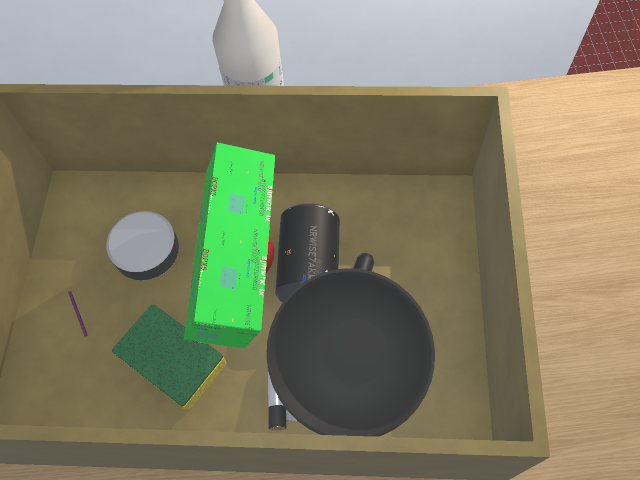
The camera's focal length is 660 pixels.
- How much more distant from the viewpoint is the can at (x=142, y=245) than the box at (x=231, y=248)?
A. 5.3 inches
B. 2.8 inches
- A. 5.3 inches
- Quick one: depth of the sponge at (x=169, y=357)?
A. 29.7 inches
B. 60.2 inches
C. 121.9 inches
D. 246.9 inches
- A. 29.7 inches
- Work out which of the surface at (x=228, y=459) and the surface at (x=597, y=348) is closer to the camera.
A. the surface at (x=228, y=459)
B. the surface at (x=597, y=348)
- A. the surface at (x=228, y=459)
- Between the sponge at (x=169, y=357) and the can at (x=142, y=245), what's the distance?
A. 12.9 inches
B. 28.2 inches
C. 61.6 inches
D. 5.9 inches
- D. 5.9 inches
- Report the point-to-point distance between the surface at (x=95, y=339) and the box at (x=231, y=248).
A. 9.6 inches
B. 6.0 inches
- A. 9.6 inches
